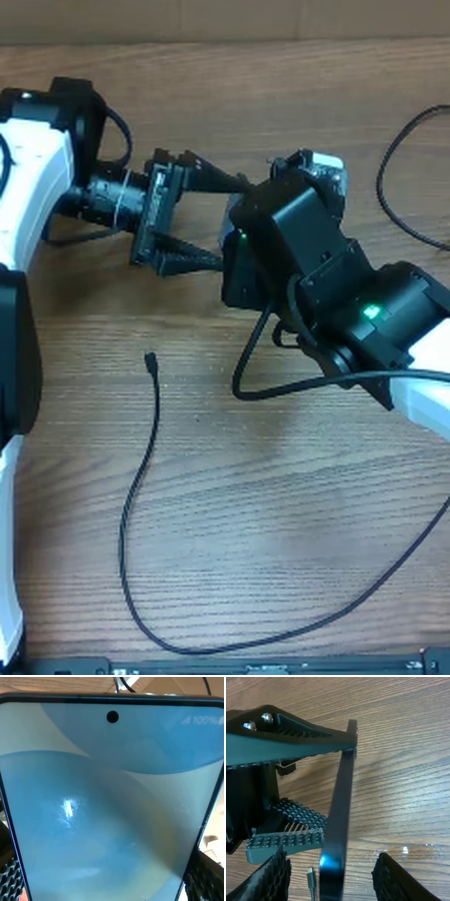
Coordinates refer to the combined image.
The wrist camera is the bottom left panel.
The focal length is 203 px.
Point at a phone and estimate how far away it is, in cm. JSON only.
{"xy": [111, 802], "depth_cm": 7.1}
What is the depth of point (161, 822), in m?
0.074
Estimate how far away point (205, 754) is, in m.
0.062
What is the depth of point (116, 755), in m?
0.063
